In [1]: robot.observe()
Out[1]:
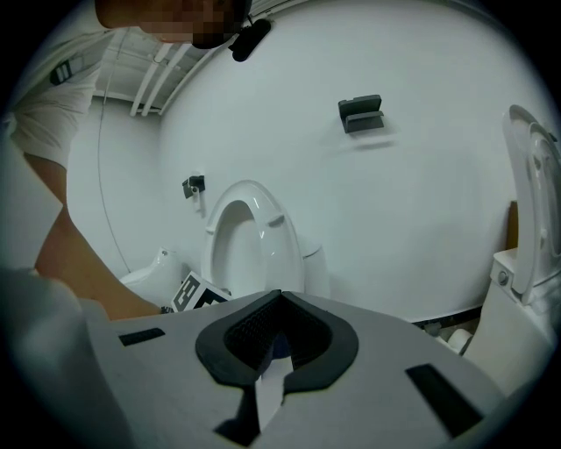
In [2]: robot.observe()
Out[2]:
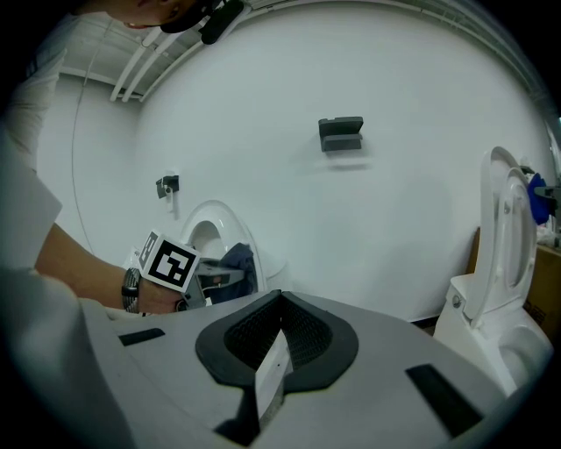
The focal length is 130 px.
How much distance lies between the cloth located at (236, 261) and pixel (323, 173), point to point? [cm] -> 48.1
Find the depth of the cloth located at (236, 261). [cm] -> 25.8
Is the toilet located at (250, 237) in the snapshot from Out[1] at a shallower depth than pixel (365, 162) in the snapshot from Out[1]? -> Yes.
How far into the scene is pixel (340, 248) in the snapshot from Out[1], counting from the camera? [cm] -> 54.7
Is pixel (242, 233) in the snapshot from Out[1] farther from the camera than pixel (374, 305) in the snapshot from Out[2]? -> No.
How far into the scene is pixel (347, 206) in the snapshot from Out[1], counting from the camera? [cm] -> 50.8
